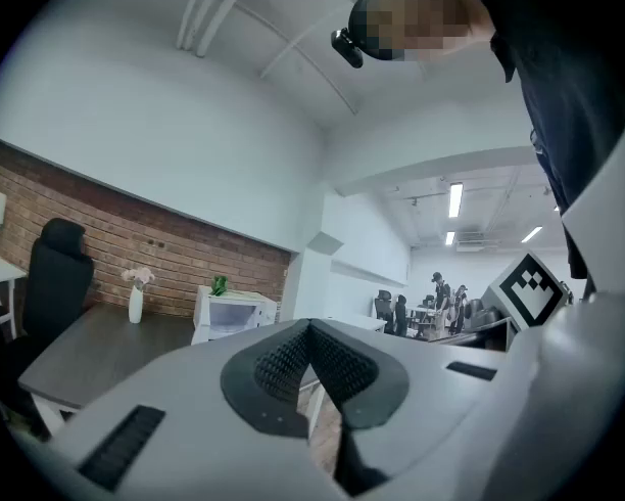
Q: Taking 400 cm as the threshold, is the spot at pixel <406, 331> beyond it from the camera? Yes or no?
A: No
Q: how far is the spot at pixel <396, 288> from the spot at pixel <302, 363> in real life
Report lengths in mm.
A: Around 5126 mm, point to point.
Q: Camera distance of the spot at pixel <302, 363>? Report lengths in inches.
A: Close to 3.6 in.
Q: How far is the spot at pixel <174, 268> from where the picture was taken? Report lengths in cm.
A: About 79.3 cm from the camera.
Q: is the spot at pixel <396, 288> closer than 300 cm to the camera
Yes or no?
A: No
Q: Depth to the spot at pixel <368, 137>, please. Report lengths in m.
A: It's roughly 1.329 m from the lens.
